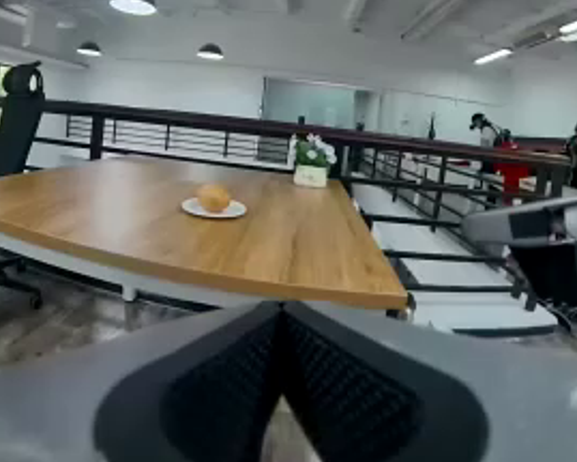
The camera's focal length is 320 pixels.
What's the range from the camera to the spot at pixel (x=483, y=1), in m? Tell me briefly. Around 3.40 meters.
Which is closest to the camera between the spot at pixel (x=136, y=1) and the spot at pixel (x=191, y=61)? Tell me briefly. The spot at pixel (x=136, y=1), by the look of it.
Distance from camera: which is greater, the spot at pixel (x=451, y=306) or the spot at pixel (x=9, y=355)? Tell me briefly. Farther: the spot at pixel (x=451, y=306)
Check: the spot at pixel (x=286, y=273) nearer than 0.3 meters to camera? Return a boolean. False
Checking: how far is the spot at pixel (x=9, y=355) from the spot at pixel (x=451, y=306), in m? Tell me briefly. That's roughly 2.19 meters.
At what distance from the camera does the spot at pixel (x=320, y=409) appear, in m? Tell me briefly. Maybe 0.10 meters.
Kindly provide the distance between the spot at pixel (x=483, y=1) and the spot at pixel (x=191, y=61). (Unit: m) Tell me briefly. Somewhere around 4.75 meters.
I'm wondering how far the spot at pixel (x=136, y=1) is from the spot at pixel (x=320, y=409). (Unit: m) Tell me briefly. Best guess: 3.54 meters.
